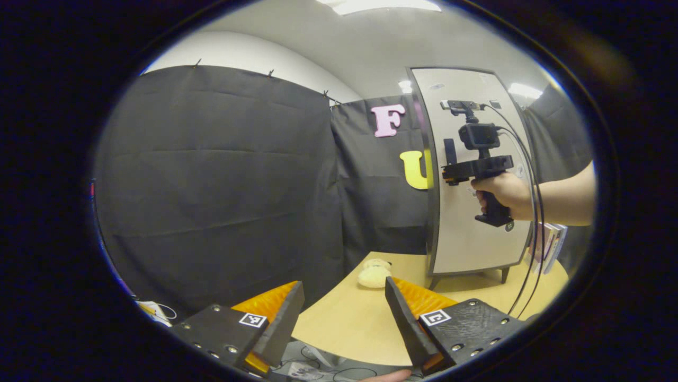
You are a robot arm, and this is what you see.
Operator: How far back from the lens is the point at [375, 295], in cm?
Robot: 57.1 centimeters.
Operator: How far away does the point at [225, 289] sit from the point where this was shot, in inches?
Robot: 25.2 inches.
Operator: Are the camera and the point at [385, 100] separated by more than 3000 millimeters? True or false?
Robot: False.
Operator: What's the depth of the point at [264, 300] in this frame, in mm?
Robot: 100 millimeters.
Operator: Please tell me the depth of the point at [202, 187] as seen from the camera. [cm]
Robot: 62.9 centimeters.
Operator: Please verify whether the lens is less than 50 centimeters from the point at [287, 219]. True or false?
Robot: False.
